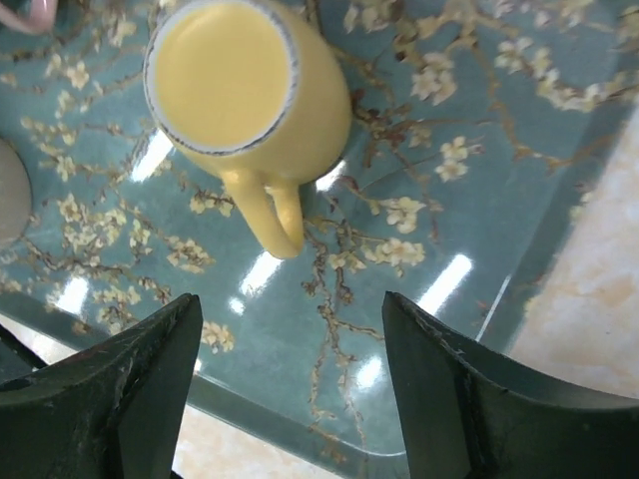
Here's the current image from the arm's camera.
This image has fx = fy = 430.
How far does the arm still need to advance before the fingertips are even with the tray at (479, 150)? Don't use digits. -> eleven centimetres
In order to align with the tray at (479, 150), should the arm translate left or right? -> right
